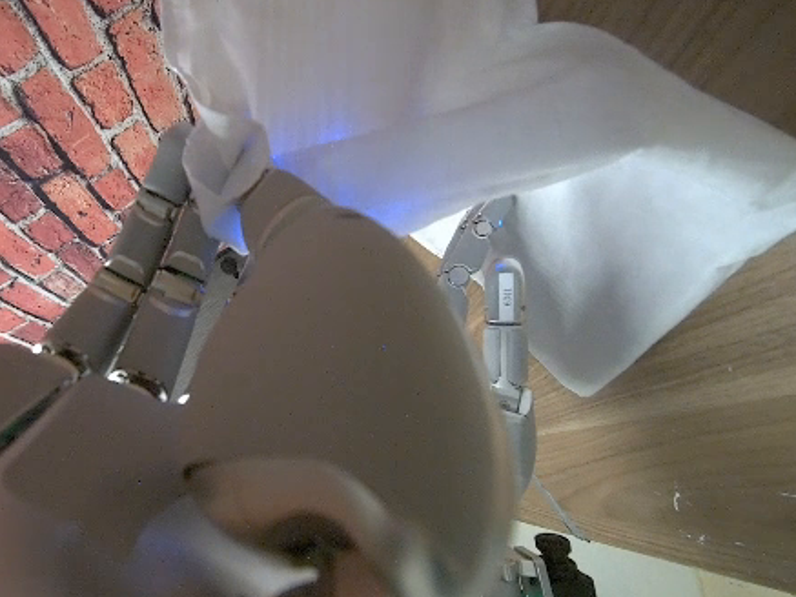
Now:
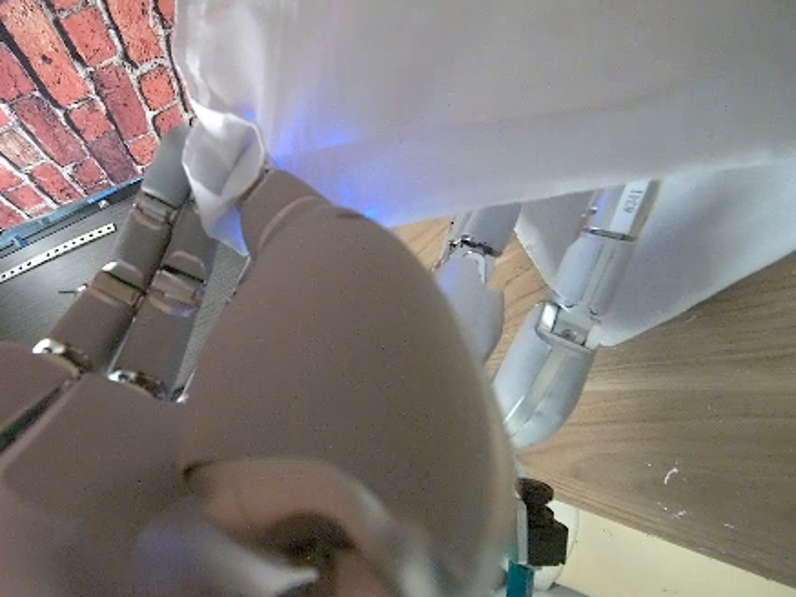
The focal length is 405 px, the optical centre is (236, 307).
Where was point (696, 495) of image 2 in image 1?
[704, 518]
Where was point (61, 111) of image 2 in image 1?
[96, 249]
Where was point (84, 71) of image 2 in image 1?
[113, 215]
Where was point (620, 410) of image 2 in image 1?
[615, 443]
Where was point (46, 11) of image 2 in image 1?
[79, 180]
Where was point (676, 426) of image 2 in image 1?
[659, 452]
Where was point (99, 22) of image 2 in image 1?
[121, 177]
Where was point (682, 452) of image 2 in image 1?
[674, 476]
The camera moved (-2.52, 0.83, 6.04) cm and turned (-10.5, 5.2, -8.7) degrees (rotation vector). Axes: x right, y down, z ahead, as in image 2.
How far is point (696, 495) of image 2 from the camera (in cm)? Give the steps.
Same point in image 1: (704, 518)
Lens distortion: small, but non-square pixels can throw off triangulation
Estimated depth ≈ 24.7 cm
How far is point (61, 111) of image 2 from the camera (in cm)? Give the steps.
Same point in image 1: (96, 249)
Lens distortion: small, but non-square pixels can throw off triangulation
Estimated depth ≈ 69.7 cm
